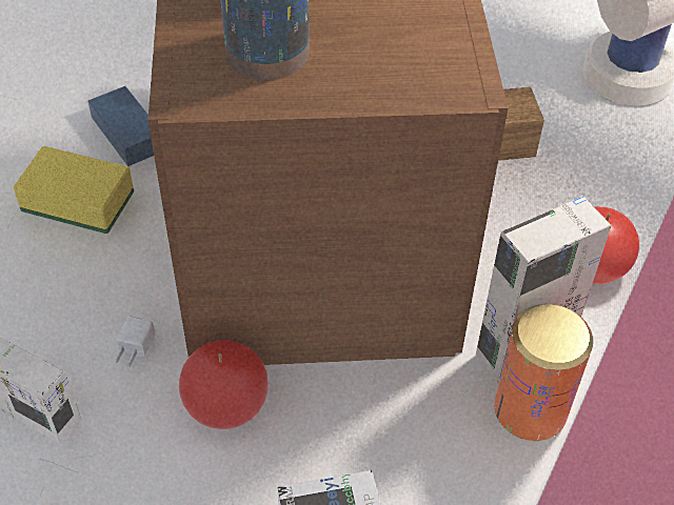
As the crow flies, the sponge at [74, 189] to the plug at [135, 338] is 19.1cm.
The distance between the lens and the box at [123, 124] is 113.4cm.
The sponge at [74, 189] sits 105.6cm from the camera.
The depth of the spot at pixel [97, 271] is 103.7cm.
